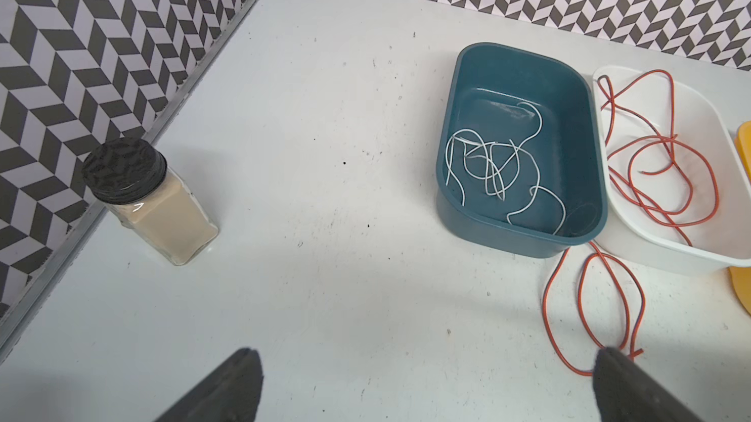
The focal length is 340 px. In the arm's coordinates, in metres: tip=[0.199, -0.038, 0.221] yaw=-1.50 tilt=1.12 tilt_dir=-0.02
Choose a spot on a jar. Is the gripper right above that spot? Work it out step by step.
Jar: at (148, 198)
Going straight down, the gripper lands at: (354, 410)
Gap right in the picture ≈ -0.167 m
Gap up in the picture ≈ 0.118 m
Picture right, in the arm's axes = (cos(yaw), sin(yaw)) = (cos(-1.50), sin(-1.50)) = (0.071, -0.997)
Picture up, in the arm's axes = (-sin(yaw), cos(yaw)) = (0.997, 0.071)
Move = gap right · picture right + gap up · picture up = -0.167 · (0.071, -0.997) + 0.118 · (0.997, 0.071) = (0.106, 0.175) m
Target = tip + move = (0.199, -0.038) + (0.106, 0.175) = (0.305, 0.137) m
Distance to move = √(0.106² + 0.175²) = 0.205 m
Lined up (within 0.02 m)? 0.205 ≥ 0.02, so no
